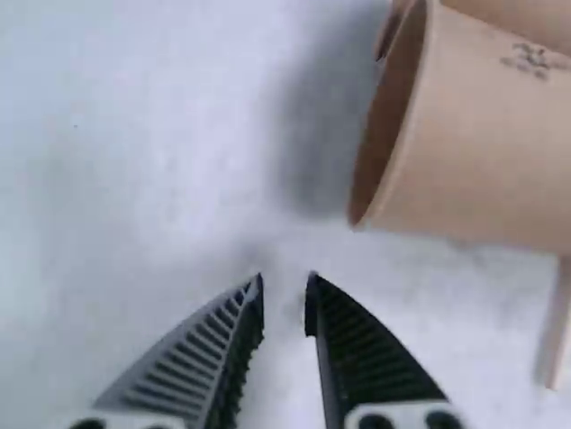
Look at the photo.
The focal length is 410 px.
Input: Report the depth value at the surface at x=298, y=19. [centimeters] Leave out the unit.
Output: 16.6
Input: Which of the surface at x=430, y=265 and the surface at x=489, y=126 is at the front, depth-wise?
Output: surface at x=489, y=126
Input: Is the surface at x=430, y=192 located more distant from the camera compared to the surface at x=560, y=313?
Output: No
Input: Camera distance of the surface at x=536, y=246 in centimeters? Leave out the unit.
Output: 11.3
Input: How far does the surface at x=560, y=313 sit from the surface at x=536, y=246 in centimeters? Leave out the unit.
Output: 3.8
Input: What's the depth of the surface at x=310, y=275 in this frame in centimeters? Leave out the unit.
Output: 13.2
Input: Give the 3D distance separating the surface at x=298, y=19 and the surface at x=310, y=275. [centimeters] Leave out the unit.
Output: 10.4
